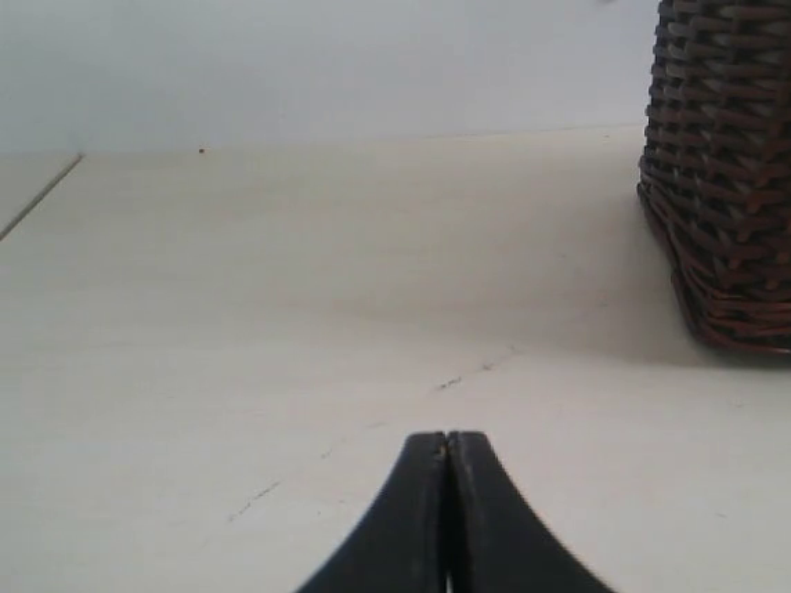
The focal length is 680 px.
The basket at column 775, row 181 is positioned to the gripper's right.
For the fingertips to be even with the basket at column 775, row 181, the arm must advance 234 millimeters.
